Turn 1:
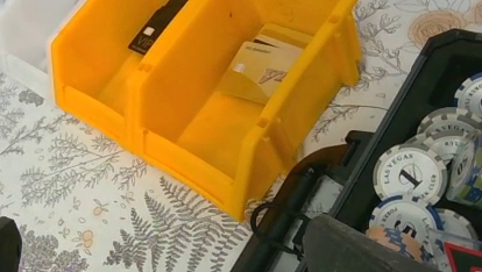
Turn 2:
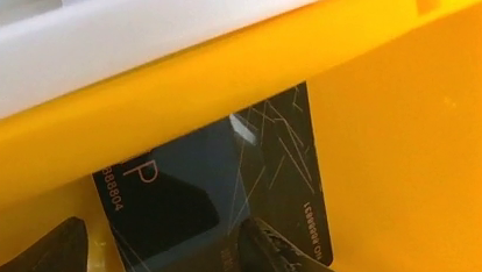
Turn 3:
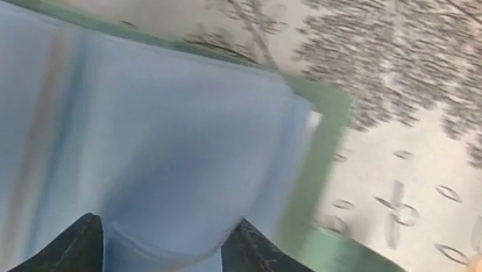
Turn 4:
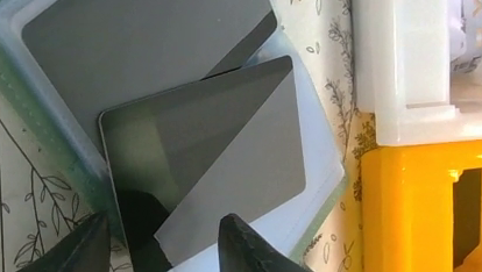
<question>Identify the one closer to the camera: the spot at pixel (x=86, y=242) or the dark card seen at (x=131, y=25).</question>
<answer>the spot at pixel (x=86, y=242)</answer>
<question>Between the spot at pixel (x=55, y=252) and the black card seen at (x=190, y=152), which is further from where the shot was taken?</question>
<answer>the black card seen at (x=190, y=152)</answer>
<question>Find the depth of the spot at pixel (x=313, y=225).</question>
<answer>21.8cm</answer>
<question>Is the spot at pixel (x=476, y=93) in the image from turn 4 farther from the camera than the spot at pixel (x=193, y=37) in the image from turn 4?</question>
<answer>yes</answer>
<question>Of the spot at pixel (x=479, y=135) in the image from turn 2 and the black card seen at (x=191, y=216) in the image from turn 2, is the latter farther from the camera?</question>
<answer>yes</answer>
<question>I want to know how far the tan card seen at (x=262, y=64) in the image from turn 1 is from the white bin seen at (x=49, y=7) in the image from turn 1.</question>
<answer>27.9cm</answer>
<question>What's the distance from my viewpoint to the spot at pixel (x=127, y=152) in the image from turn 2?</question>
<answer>7.0cm</answer>
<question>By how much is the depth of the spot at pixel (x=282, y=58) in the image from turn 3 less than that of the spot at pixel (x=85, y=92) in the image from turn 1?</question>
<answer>33.2cm</answer>
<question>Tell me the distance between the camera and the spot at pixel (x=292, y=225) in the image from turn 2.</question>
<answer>18.4cm</answer>
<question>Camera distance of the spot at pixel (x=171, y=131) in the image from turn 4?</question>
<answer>15.3cm</answer>
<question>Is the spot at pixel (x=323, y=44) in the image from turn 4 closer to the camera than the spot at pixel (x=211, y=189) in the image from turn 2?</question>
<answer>no</answer>
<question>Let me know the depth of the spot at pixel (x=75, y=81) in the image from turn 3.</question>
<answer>14.5cm</answer>
